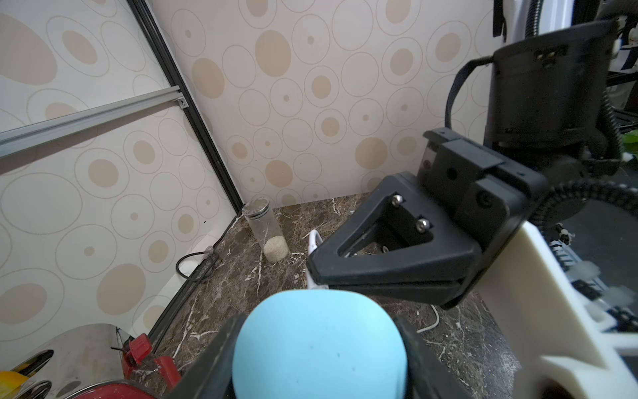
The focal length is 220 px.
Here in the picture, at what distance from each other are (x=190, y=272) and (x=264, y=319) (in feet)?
2.343

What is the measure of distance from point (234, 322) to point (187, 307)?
0.584 metres

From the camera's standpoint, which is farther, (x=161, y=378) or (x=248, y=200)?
(x=248, y=200)

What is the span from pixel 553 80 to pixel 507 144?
0.039m

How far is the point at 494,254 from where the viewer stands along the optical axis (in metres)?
0.117

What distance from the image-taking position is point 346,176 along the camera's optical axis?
0.793 m

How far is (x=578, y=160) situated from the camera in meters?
0.146

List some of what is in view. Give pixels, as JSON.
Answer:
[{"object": "white charging cable", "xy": [437, 321]}]

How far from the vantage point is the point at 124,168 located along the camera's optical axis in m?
0.546

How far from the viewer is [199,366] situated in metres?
0.067

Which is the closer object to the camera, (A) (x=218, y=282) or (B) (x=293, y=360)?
(B) (x=293, y=360)

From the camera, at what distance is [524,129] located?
0.144 m

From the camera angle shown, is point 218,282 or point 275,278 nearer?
point 275,278

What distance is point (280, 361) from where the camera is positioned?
65 mm

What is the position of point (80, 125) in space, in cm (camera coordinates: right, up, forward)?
(-46.7, 13.6, 44.1)

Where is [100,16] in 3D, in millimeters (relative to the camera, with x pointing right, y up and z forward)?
(-513, 407, 530)

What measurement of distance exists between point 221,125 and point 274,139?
0.192 metres

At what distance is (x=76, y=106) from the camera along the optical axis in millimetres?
466
